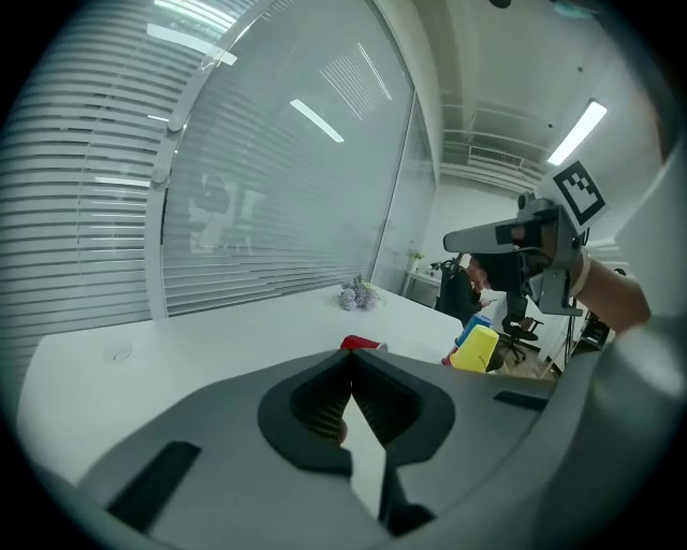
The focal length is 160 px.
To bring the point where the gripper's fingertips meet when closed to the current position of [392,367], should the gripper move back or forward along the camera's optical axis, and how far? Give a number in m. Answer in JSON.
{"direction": "back", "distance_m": 0.033}

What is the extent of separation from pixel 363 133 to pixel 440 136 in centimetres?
257.5

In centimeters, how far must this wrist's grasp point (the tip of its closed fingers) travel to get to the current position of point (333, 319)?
35.9

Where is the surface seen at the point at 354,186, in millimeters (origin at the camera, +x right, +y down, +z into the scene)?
(42, -376, 661)

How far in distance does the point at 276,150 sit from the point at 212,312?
1.395 feet

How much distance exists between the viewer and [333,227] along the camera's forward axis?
25.21 inches

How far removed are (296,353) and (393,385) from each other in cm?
27.1

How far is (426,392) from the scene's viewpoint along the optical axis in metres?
0.056

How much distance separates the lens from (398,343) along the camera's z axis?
0.412m

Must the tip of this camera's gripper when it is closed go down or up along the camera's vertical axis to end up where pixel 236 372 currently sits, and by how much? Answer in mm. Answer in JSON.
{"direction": "down", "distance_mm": 104}

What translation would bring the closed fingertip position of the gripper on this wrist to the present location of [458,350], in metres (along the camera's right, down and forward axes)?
(0.189, 0.084, 0.122)

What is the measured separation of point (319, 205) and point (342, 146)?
0.829 ft

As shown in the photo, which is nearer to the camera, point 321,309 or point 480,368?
point 480,368

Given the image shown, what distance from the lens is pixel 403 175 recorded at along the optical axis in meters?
1.090

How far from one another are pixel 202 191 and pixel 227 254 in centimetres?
15.1

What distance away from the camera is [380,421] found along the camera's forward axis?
3.00 inches

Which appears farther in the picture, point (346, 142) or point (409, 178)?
point (409, 178)

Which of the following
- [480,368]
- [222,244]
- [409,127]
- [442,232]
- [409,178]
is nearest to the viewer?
[480,368]

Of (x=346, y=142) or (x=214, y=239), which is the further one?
(x=346, y=142)

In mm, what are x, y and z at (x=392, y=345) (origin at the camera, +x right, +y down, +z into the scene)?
(124, 193, 397)

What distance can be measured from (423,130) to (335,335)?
204.6 cm

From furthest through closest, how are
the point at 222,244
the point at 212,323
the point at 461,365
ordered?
the point at 222,244 > the point at 212,323 > the point at 461,365

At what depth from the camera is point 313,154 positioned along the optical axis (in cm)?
43.6

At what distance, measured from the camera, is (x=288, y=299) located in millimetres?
499

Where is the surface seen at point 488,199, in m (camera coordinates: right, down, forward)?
(2.741, -1.392, 2.335)

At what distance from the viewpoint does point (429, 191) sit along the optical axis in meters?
2.279

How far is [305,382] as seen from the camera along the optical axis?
0.218 feet
